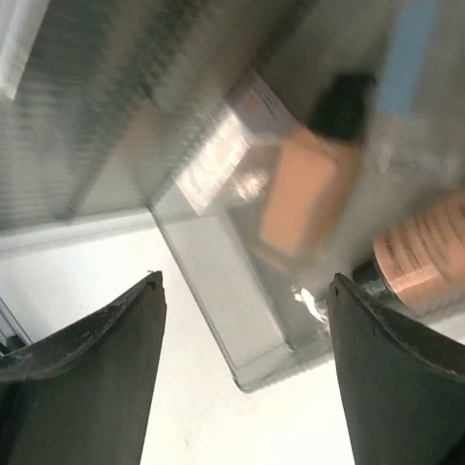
Pushing the black cap @ <340, 110> rightward: does that bring it nearer the image centre?
no
To drag the tan bottle @ <321, 152> away from the centre of the photo, which way should it be pulled, left or right?
right
After mirroring the image left-to-right, on which side of the gripper, left or right, would the black cap @ <340, 110> sit?
left
